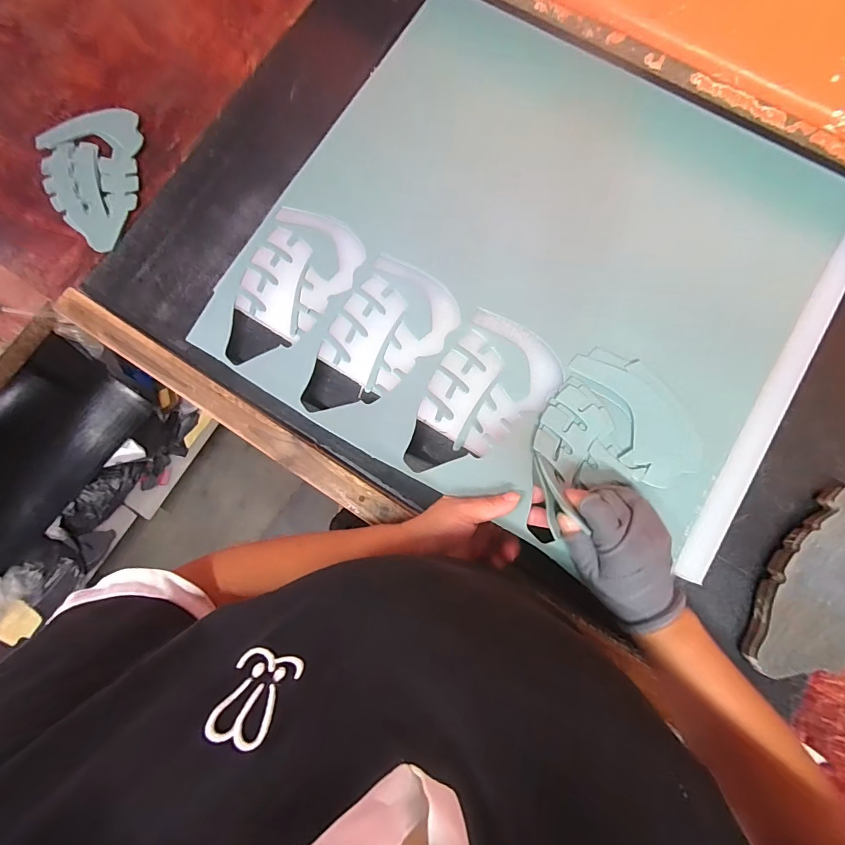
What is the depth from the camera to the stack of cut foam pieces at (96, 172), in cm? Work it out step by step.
Edges: (100, 110), (101, 253)
True span across the view ≈ 18.2 cm
Span in the image = √((101 − 100)² + (253 − 110)²) = 143 px
Focal length ≈ 420 px
Distance from the camera = focal length × true span ÷ span in the image = 420 × 18.2 ÷ 143 = 53.5 cm
